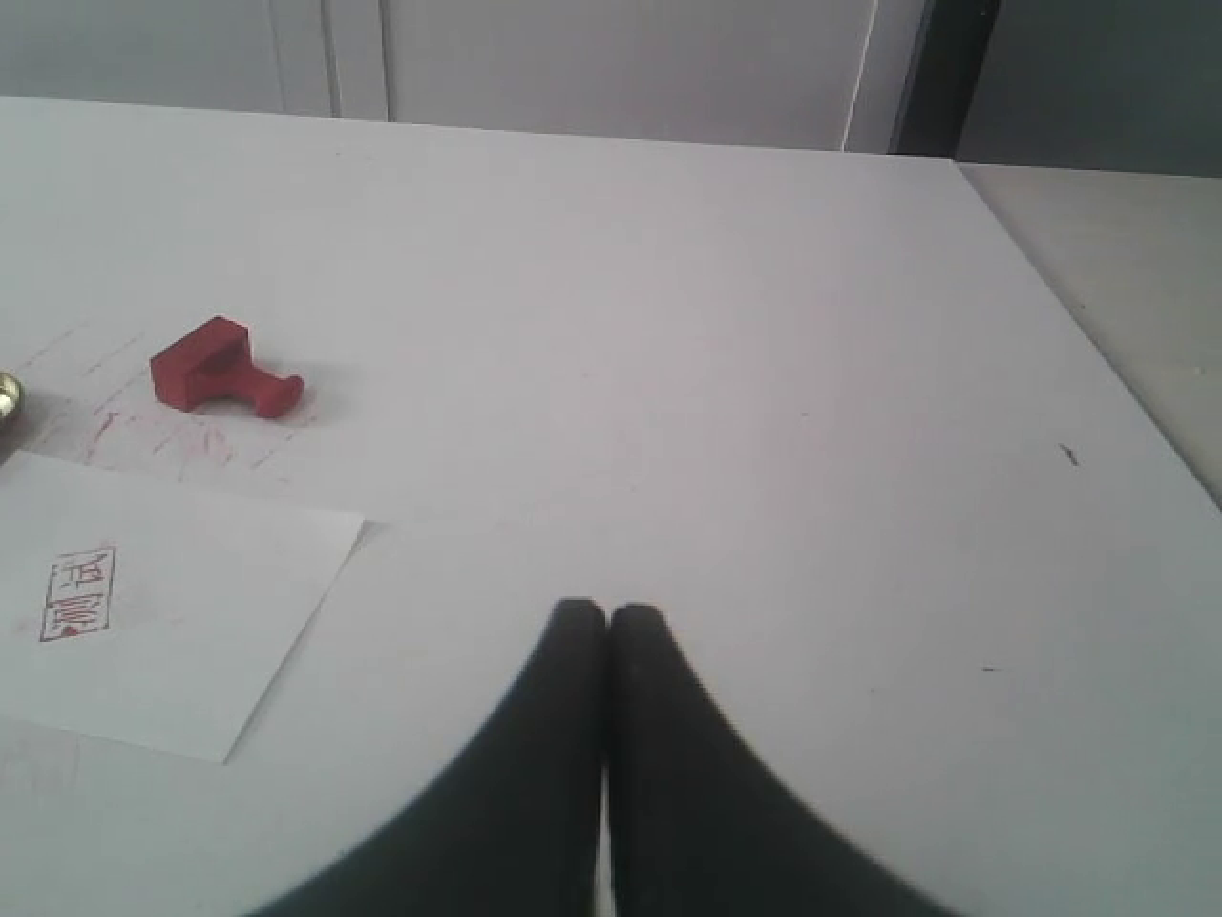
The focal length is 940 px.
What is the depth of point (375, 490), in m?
0.38
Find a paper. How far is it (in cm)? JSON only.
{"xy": [159, 600], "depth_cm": 32.7}
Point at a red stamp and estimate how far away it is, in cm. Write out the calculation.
Pixel: (83, 577)
Edges: (49, 591), (110, 598)
Size in pixels = sqrt((110 - 49)**2 + (598 - 591)**2) = 61 px
Physical size ~ 2.2 cm
Distance from the camera = focal length * physical size / size in pixels = 940 * 2.2 / 61 = 33.9 cm
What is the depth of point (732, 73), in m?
0.75
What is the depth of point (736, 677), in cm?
30.7
